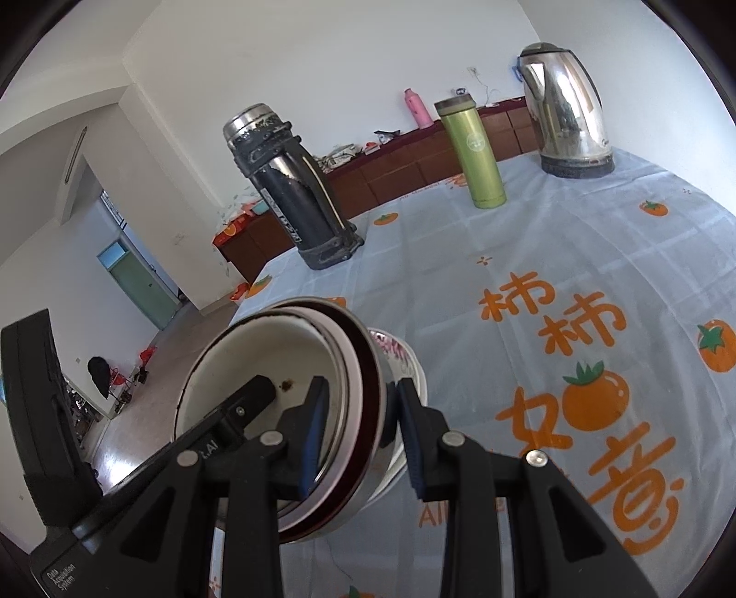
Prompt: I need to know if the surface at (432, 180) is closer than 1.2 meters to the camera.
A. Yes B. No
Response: B. No

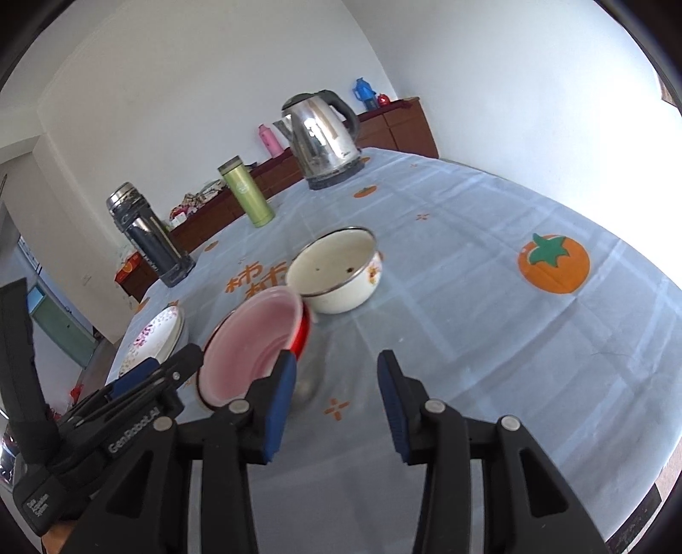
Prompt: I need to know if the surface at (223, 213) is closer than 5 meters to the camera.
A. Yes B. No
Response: A. Yes

